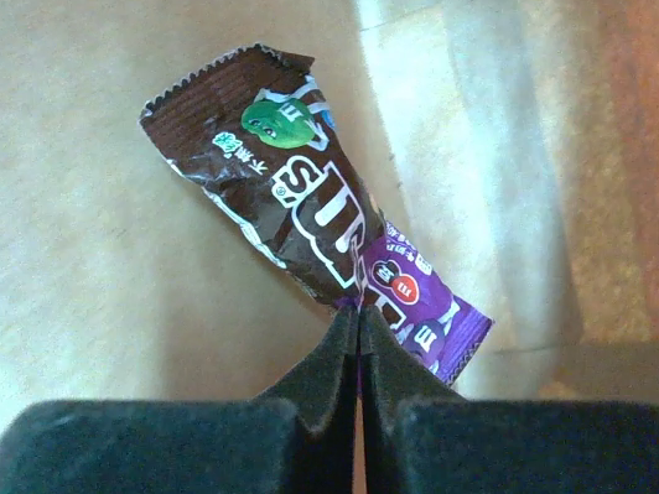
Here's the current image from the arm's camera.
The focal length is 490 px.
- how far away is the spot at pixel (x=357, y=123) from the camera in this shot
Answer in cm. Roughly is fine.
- The depth is 23 cm.
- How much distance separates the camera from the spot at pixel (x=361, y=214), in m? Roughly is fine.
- Roughly 0.15 m.
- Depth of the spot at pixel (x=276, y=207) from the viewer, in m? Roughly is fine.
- I'd say 0.15 m.
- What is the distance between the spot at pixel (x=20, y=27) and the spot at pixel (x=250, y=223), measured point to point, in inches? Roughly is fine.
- Around 4 in, point to point.
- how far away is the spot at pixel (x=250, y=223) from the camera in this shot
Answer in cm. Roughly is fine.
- Estimated at 15 cm.
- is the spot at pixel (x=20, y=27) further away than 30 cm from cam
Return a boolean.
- false
